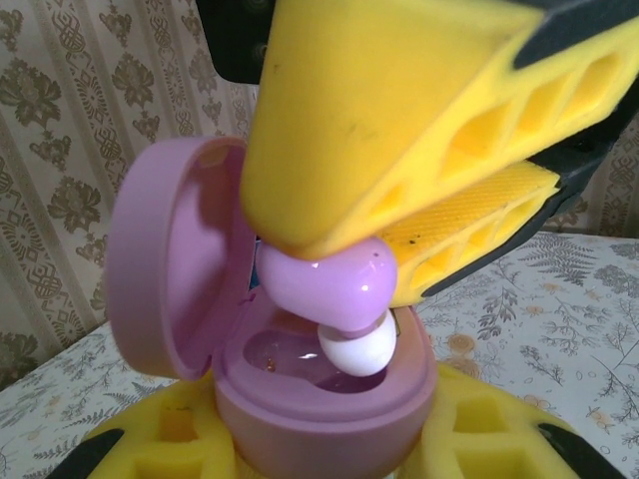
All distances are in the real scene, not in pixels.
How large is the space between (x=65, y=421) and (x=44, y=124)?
1.097ft

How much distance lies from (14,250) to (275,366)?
50.8cm

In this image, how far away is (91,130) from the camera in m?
0.505

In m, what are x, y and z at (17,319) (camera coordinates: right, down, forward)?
(-0.356, 0.093, 0.449)

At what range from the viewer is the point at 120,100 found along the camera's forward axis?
1.757 ft

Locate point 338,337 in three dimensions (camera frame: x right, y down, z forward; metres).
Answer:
(0.003, 0.016, 0.064)

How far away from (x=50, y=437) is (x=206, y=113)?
516 mm

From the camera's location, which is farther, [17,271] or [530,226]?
[17,271]

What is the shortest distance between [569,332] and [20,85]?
0.655 metres

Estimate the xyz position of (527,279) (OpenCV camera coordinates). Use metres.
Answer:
(0.263, 0.051, 0.497)

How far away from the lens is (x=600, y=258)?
519 mm

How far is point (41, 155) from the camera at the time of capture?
456 mm

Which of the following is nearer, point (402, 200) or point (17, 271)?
point (402, 200)

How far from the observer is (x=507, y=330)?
41.6 cm

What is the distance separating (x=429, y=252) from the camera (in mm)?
67

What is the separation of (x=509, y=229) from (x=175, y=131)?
63.0 cm

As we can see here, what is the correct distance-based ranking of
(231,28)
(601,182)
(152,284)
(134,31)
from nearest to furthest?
(152,284)
(231,28)
(134,31)
(601,182)

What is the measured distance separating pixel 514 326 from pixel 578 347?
6.1cm

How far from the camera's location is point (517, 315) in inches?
17.15

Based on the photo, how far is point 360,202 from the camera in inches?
1.80

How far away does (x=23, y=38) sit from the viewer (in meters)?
0.430

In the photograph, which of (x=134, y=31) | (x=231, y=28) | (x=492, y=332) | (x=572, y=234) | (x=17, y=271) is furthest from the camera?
(x=572, y=234)

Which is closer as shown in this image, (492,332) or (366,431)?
(366,431)
